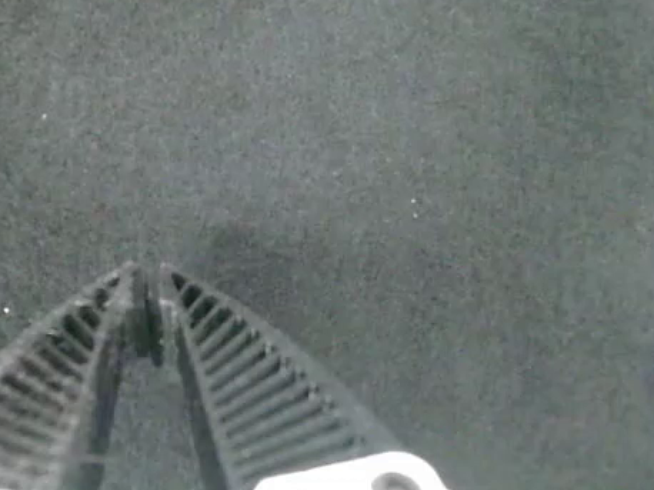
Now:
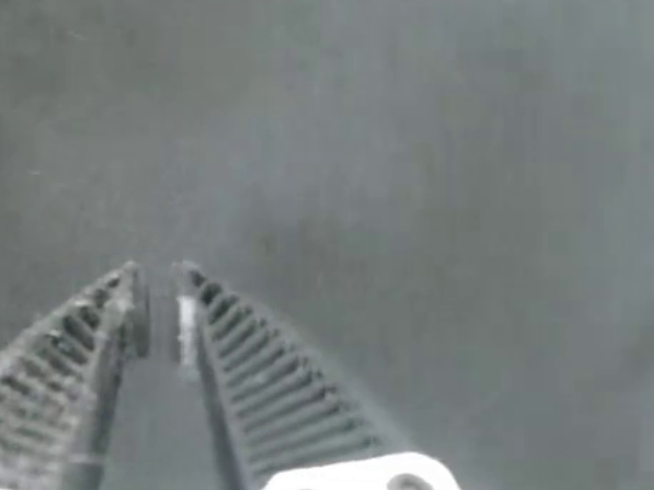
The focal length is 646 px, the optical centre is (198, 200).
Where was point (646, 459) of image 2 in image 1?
out of view
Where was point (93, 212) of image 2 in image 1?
[103, 156]
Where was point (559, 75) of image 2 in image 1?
out of view
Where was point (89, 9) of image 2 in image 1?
out of view
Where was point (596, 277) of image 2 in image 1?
out of view
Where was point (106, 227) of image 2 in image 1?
[121, 172]
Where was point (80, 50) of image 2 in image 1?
out of view
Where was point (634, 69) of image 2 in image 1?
out of view
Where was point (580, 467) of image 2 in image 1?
out of view
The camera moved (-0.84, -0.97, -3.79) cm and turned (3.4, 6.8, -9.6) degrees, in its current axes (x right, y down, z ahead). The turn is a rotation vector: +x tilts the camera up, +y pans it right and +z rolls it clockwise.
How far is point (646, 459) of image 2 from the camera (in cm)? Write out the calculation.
Same point in image 1: out of view, so can't triangulate
Depth ≈ 20.4 cm
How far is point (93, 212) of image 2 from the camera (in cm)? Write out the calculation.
Same point in image 1: (103, 156)
Lens distortion: small
With the camera's turn undone = (103, 156) rotated by (-3.4, -6.8, 9.6) degrees = (29, 172)
Shift in x = 29 - 93 = -64 px
Pixels from centre = 29 - 198 = -169 px
Depth = (focal length · move right - pixels from centre · move ahead) / shift = (646 · (-0.84) - (-169) · (-3.79)) / (-64) = (-542.64 - 640.51) / (-64) = -1183.15 / (-64) = 18.5 cm
